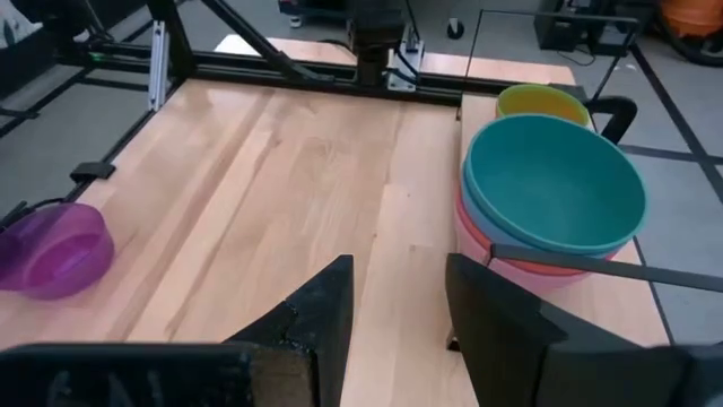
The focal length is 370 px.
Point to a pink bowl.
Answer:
(530, 279)

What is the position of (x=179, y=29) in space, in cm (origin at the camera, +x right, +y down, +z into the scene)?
(-32.3, -31.2, 64.1)

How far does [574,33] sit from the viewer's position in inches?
95.37

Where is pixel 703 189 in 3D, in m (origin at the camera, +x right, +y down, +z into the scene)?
(1.572, -0.083, 1.674)

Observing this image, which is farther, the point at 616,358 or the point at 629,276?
the point at 629,276

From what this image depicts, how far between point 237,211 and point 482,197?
335mm

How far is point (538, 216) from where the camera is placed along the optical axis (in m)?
0.358

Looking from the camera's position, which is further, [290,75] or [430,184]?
[290,75]

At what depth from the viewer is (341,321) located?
0.081 meters

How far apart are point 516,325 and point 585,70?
9.279 feet

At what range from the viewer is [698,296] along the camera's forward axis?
1.329 metres

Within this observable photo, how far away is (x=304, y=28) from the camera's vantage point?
108.76 inches

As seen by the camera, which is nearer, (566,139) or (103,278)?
(566,139)

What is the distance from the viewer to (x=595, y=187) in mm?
342

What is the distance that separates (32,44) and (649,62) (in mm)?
3666

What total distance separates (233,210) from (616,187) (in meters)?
0.438

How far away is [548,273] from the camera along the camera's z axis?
0.983 ft

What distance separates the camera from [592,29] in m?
2.425
